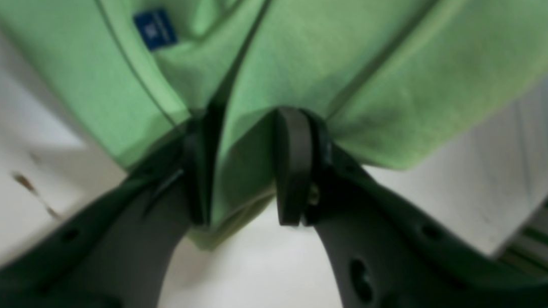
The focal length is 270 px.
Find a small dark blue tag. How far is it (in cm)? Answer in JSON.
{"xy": [156, 27], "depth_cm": 10.7}
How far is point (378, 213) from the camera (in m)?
0.065
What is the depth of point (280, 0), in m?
0.115
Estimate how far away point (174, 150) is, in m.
0.091
